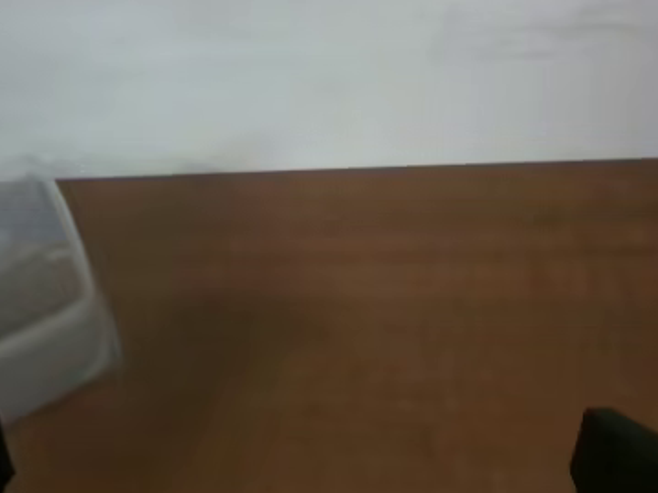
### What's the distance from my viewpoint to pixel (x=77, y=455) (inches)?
About 16.6 in.

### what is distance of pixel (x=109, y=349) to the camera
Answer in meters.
About 0.478 m.

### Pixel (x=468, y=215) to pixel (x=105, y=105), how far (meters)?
About 0.348 m.

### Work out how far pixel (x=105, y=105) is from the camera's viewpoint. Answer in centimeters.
About 54.4 cm.

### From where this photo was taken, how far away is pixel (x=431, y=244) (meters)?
About 0.506 m.

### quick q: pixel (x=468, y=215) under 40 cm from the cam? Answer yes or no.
No.

